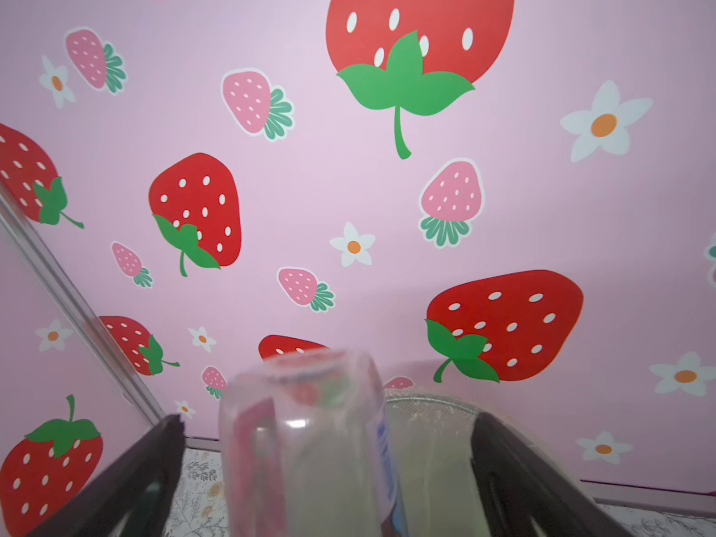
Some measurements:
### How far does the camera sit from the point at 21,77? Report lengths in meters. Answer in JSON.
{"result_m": 0.40}

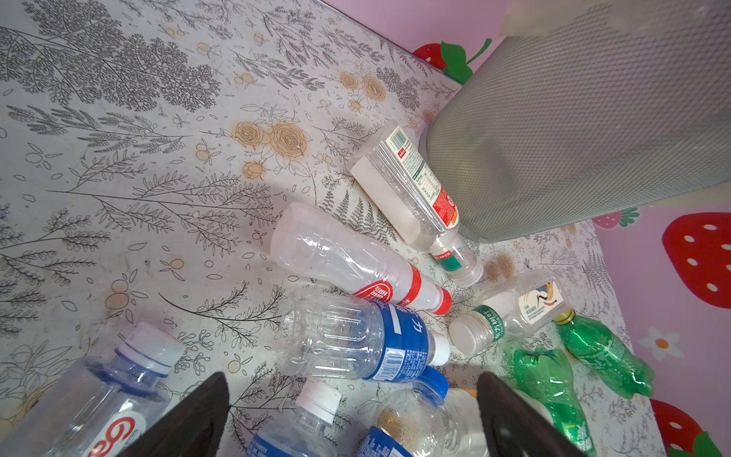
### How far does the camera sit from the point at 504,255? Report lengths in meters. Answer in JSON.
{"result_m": 0.42}

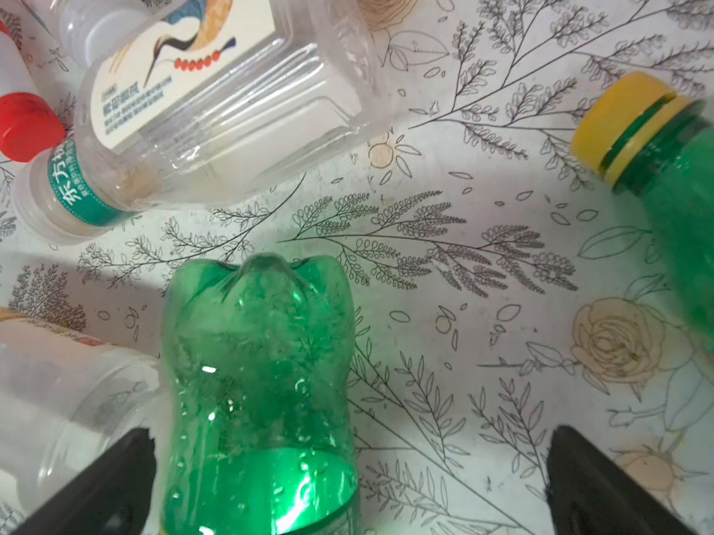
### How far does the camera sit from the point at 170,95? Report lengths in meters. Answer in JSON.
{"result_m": 0.12}

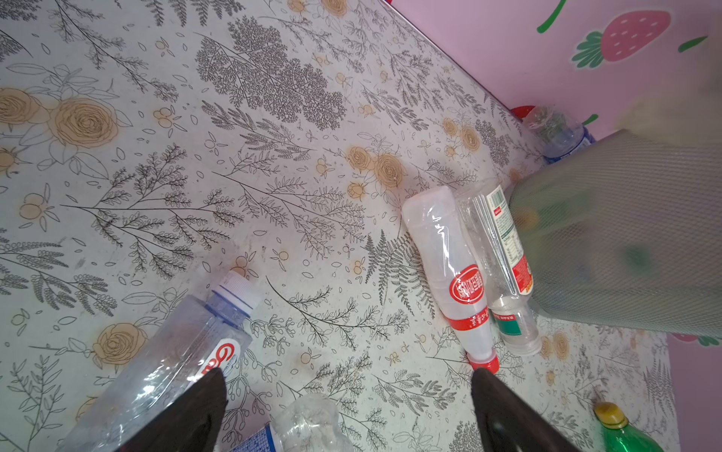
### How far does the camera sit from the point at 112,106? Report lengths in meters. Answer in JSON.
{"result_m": 0.21}

